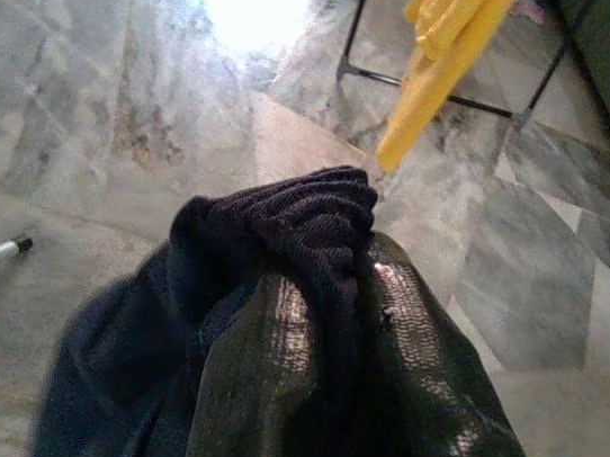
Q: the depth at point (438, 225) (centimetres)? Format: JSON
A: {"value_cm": 100.1}
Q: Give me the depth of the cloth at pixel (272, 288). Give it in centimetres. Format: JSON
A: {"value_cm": 6.8}
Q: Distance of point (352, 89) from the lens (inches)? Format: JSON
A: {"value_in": 46.5}
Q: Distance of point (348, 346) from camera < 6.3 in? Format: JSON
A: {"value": true}
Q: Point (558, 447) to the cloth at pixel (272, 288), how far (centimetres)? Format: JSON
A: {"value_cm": 95.9}
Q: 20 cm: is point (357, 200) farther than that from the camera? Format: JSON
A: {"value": false}
